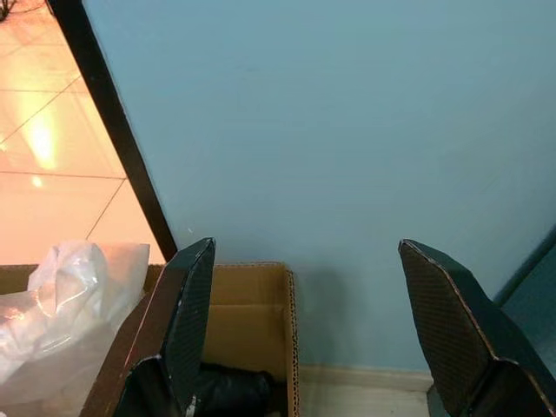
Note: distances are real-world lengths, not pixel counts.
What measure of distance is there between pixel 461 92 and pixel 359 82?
7.4cm

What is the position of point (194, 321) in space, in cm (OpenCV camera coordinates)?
(-2.0, 2.8, 8.2)

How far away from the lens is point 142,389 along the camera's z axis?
6.6cm

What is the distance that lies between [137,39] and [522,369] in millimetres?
282

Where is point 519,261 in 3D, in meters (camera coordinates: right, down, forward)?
(0.261, 0.064, 0.378)

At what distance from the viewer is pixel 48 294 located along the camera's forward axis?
0.24 m

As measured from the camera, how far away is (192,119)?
293 mm

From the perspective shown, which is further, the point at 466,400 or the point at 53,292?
the point at 53,292

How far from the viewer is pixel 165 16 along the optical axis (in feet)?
0.79

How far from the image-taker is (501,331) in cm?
7.1

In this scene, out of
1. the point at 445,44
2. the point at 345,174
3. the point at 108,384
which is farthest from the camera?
the point at 345,174

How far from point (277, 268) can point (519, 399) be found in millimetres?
339

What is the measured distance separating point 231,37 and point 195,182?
0.14 metres

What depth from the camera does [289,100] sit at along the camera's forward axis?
0.27 m

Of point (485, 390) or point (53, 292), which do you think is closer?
point (485, 390)

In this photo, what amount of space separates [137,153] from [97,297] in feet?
0.43

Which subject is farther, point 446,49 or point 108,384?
point 446,49

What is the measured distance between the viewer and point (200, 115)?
0.952 ft

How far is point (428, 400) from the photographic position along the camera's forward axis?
27.79 inches

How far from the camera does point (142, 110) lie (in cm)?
29.4

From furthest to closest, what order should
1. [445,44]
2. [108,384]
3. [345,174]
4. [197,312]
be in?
[345,174] → [445,44] → [197,312] → [108,384]

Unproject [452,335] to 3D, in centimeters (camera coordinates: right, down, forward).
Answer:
(3.9, 2.9, 7.7)

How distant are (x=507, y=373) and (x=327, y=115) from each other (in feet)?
0.77
